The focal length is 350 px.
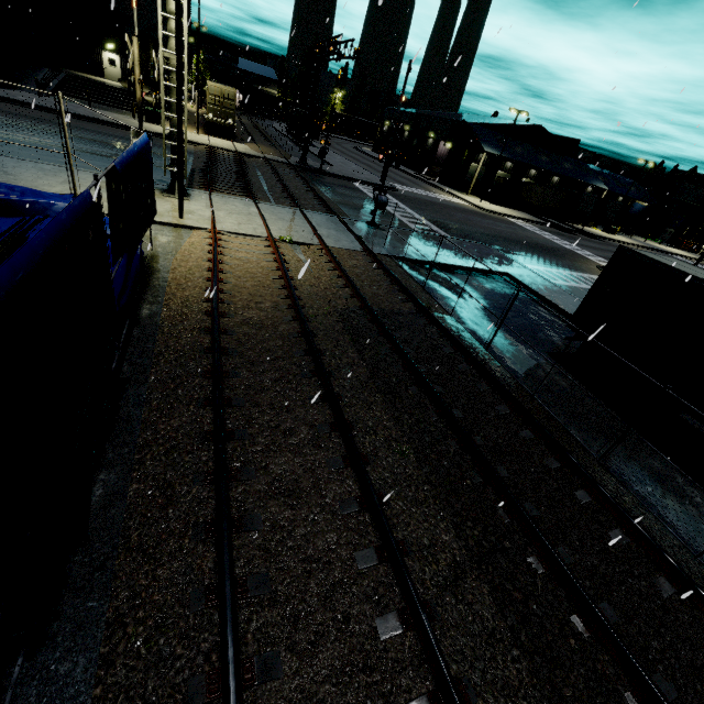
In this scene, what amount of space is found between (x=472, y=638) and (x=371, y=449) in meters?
2.83

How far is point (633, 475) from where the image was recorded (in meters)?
7.04

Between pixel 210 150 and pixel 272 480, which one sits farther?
pixel 210 150

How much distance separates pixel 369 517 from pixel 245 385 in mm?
3292

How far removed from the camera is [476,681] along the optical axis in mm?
3826

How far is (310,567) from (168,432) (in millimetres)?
2958

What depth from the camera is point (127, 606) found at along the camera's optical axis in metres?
3.68

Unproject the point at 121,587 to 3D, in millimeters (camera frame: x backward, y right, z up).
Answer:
(-3811, -2495, -2554)

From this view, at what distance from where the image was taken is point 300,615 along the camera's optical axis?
393cm

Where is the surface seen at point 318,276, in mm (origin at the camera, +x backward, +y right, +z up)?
(-12211, -1164, 2614)

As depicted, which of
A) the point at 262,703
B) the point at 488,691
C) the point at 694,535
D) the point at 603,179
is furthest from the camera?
the point at 603,179

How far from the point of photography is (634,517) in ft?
21.2

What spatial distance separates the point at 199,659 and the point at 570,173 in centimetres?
6453

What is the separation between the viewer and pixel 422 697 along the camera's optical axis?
3574mm

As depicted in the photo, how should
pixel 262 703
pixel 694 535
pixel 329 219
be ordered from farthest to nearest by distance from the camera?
1. pixel 329 219
2. pixel 694 535
3. pixel 262 703

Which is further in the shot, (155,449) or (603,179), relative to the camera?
(603,179)

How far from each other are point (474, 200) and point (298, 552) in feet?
158

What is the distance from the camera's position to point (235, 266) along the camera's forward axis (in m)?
11.0

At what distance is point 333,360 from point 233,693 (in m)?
5.77

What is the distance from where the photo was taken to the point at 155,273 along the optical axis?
9680 mm

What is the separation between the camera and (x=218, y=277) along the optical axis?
9.96 metres

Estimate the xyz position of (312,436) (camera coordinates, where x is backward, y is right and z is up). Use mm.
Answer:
(-6102, -677, -1459)
